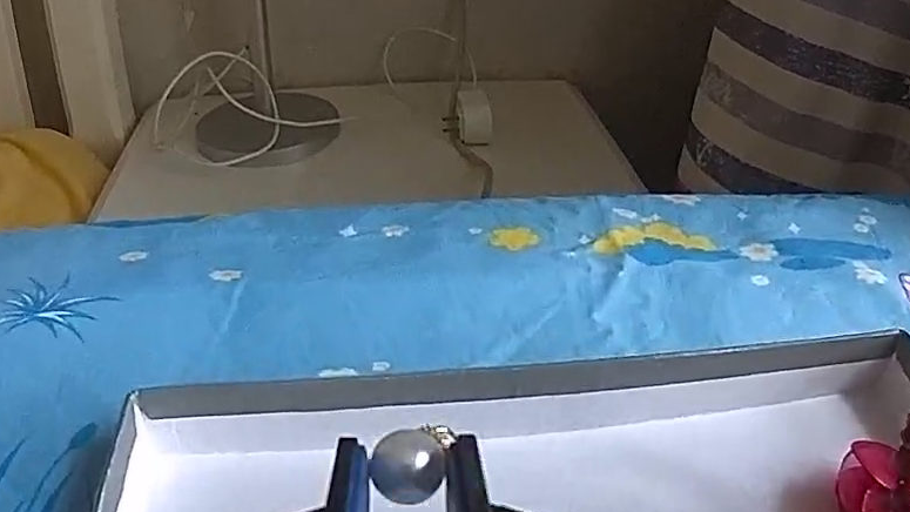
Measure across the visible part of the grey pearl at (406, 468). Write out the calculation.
Physical size ≈ 1.4 cm
Edge pixels: (397, 504), (417, 426)
Size in pixels = √((417 − 397)² + (504 − 426)²) = 81 px
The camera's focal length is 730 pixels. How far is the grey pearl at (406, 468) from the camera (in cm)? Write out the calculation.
Depth = focal length × physical size / size in pixels = 730 × 1.4 / 81 = 12.6 cm
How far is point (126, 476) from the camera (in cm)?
20.5
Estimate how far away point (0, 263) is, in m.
0.311
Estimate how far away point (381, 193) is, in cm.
64.7
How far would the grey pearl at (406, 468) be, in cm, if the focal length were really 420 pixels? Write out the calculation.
Depth = focal length × physical size / size in pixels = 420 × 1.4 / 81 = 7.3 cm
